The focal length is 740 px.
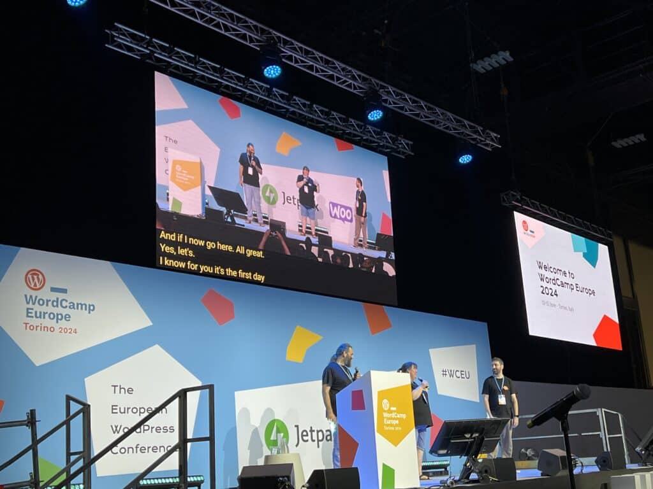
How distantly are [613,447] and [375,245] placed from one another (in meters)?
3.44

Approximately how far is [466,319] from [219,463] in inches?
180

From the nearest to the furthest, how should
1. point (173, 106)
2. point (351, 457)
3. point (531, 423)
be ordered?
point (531, 423) < point (351, 457) < point (173, 106)

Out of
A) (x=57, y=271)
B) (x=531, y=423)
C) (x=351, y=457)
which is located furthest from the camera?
(x=57, y=271)

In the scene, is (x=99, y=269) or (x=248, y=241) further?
(x=248, y=241)

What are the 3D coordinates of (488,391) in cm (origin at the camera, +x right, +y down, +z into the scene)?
(187, 170, 849)

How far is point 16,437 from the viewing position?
18.2ft

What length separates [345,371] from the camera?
6695mm

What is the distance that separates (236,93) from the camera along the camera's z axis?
798cm

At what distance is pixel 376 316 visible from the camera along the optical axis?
29.1 ft

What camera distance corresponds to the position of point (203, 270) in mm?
7176

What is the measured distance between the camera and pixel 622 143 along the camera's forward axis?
42.3ft

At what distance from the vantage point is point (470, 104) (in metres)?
11.2

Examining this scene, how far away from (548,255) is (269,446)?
6.22m

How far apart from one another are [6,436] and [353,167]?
5076 millimetres

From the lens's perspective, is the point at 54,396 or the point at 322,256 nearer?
the point at 54,396

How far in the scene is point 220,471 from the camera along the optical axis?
6.82m

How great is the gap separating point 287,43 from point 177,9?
1294 mm

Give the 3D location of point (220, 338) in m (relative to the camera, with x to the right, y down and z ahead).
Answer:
(-1.03, 0.92, 7.20)

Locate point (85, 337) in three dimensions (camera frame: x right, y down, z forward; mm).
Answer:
(-2018, 778, 6172)

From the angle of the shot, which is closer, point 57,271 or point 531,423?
point 531,423

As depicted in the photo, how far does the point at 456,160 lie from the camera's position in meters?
9.80

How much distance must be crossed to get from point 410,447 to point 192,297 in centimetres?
282
